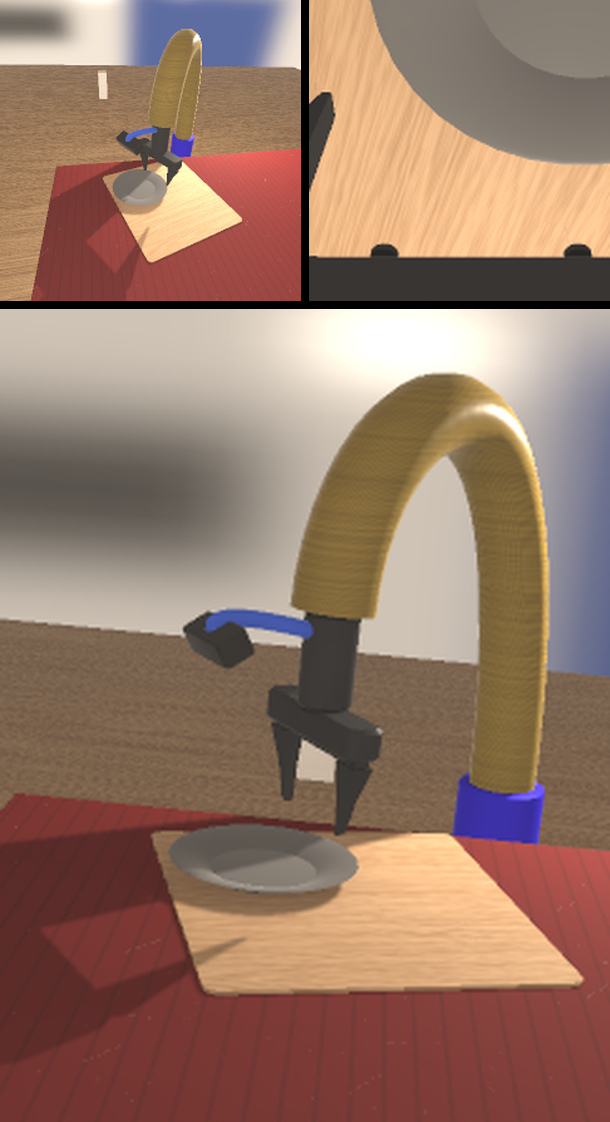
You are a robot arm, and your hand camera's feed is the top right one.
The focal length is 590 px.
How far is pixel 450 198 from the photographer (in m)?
0.28

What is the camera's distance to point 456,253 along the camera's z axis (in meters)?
0.30

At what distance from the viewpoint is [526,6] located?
21.2cm

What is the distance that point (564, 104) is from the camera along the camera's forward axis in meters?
0.23
